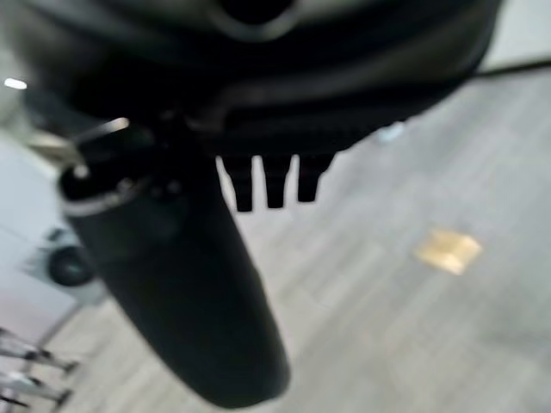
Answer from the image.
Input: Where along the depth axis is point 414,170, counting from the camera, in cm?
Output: It's 92.9 centimeters away.
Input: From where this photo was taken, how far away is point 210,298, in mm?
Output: 93 millimeters.
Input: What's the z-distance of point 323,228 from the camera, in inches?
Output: Looks like 42.9 inches.
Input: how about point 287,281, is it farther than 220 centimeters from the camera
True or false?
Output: false
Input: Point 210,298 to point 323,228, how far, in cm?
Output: That's roughly 102.3 centimeters.
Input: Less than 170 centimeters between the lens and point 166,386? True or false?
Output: true
